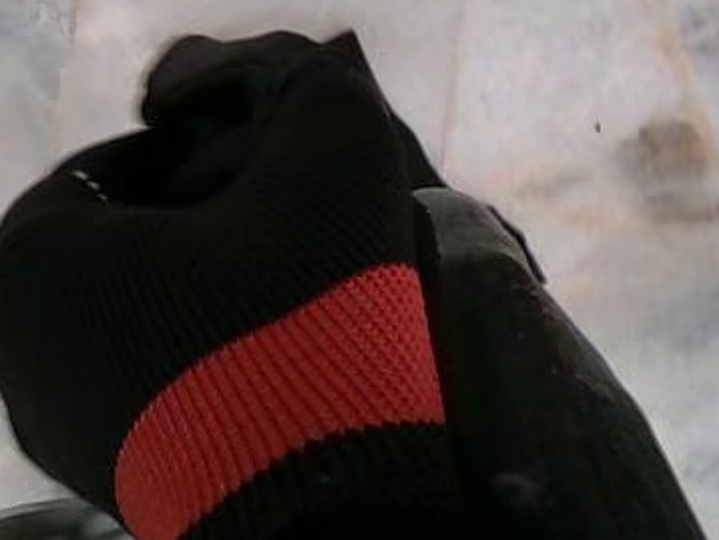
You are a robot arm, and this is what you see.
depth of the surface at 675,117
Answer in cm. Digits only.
76.0
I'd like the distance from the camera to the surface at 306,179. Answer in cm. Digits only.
7.0
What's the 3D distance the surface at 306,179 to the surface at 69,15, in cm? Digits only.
59.4
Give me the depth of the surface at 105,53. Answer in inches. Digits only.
23.5
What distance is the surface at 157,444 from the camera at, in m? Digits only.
0.063
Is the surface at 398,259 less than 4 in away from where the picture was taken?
yes
